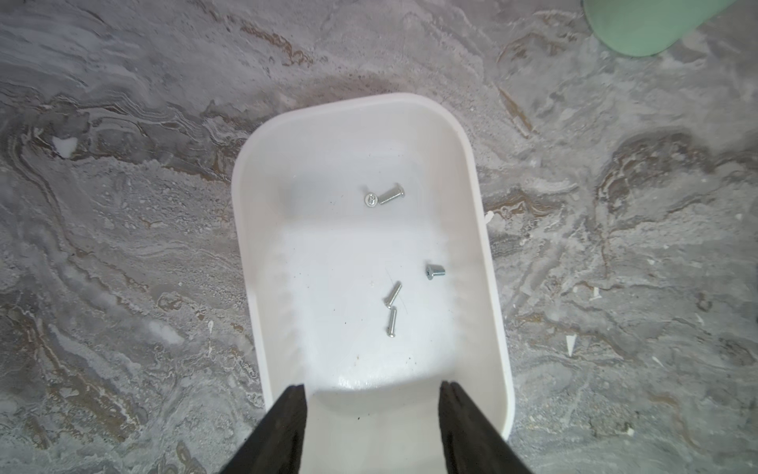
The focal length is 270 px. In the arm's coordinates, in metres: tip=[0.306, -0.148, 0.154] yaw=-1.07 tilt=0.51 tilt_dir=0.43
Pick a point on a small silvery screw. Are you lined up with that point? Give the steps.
Small silvery screw: at (393, 310)
Where the gripper would land: (367, 310)
Offset right in the picture ≈ 0.023 m
Offset up in the picture ≈ 0.000 m
Picture right, in the arm's axes = (cos(yaw), sin(yaw)) = (cos(-1.07), sin(-1.07)) = (0.480, -0.877)
Picture up, in the arm's axes = (-sin(yaw), cos(yaw)) = (0.877, 0.480)
Move = offset right × picture right + offset up × picture up = 0.023 × (0.480, -0.877) + 0.000 × (0.877, 0.480) = (0.011, -0.020) m
Goal = tip + move = (0.306, -0.148) + (0.011, -0.020) = (0.317, -0.168) m
Distance to move = √(0.011² + (-0.020)²) = 0.023 m
Lined up (within 0.02 m)? 0.023 ≥ 0.02, so no
